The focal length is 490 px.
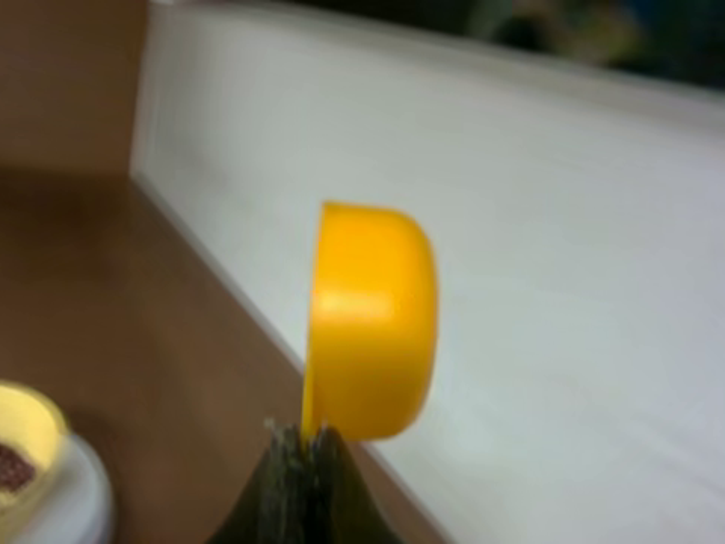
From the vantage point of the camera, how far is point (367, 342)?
110 mm

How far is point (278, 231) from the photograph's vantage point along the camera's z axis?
2.080 ft

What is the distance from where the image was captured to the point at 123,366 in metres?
0.50

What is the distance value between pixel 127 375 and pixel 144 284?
0.20m

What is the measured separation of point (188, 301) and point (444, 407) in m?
0.38

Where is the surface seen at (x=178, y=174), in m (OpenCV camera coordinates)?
(-0.338, -0.179, 0.871)

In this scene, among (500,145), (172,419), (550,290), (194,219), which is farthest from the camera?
(194,219)

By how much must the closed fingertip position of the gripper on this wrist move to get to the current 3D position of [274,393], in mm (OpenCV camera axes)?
(-90, 101, 446)

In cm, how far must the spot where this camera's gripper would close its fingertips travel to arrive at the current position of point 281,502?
3.1

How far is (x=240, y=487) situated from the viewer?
16.41 inches

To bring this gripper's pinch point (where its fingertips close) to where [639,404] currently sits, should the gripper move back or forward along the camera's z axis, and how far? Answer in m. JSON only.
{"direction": "forward", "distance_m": 0.237}

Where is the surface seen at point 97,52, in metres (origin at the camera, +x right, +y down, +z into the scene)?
(-0.514, -0.427, 0.899)

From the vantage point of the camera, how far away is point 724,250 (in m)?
0.30

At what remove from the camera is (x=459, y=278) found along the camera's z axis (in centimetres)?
43.0

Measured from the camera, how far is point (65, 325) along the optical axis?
1.721ft

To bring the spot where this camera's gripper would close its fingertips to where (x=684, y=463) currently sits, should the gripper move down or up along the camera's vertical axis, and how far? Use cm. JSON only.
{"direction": "down", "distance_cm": 8.1}

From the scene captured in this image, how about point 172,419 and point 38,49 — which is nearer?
point 172,419

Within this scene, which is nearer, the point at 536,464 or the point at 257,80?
the point at 536,464

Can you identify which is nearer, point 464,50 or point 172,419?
point 464,50

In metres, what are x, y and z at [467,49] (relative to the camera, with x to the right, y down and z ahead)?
(0.088, -0.189, 0.424)

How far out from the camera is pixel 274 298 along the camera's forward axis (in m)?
0.65

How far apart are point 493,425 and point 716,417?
152mm

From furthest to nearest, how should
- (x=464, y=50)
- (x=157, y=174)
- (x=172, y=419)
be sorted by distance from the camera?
(x=157, y=174), (x=172, y=419), (x=464, y=50)

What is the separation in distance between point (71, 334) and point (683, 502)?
55.9 cm

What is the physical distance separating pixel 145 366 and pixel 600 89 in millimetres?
482

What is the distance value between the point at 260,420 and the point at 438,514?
7.54 inches

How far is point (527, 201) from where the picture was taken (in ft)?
1.25
